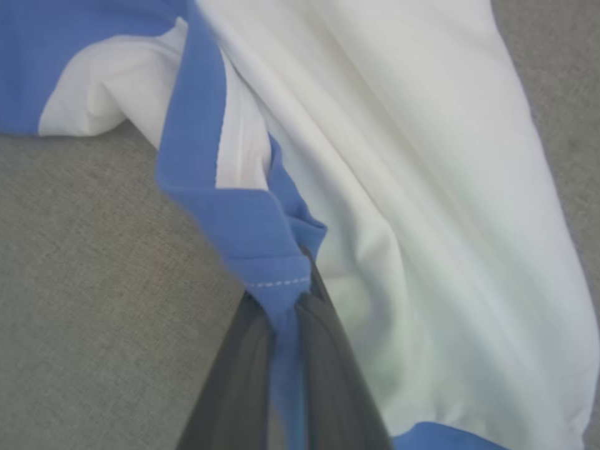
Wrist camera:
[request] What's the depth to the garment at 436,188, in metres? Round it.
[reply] 0.13m.
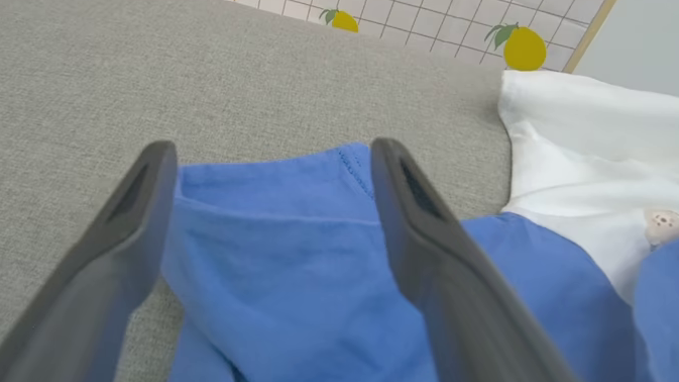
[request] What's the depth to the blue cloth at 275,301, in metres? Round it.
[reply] 0.17m.
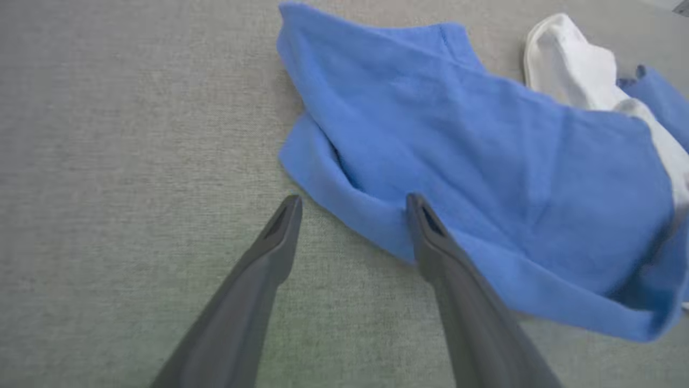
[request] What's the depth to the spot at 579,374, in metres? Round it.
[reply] 0.13m.
